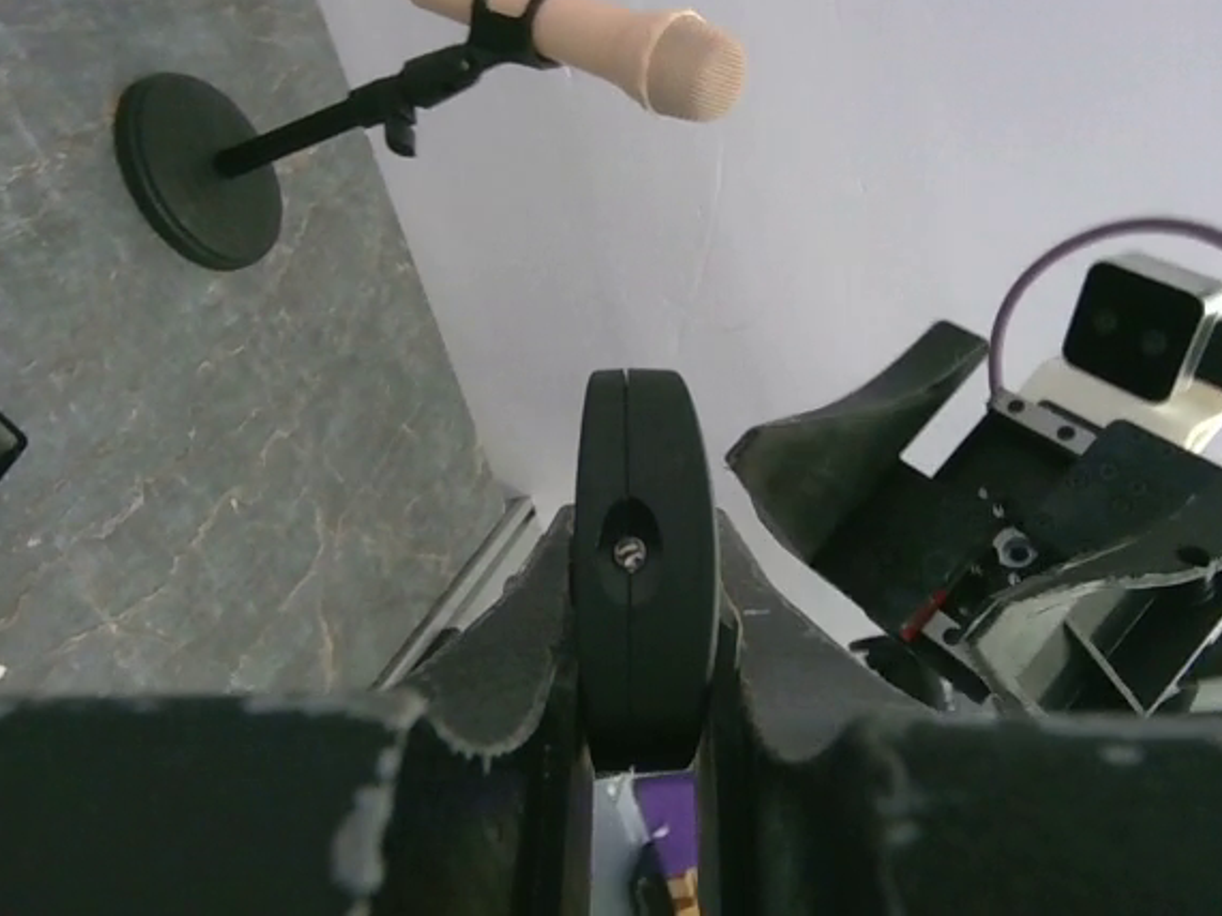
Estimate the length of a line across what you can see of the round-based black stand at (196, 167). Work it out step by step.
Physical size ≈ 11.4 cm
Edges: (150, 75), (245, 266)
Size in pixels = √((245 - 150)² + (266 - 75)²) = 213 px
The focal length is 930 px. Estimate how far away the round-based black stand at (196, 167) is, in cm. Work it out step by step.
Depth = focal length × physical size / size in pixels = 930 × 11.4 / 213 = 49.8 cm
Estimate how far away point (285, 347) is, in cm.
58.5
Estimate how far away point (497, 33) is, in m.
0.472
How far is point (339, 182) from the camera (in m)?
0.689
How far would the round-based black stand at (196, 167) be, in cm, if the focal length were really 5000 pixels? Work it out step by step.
Depth = focal length × physical size / size in pixels = 5000 × 11.4 / 213 = 267.6 cm
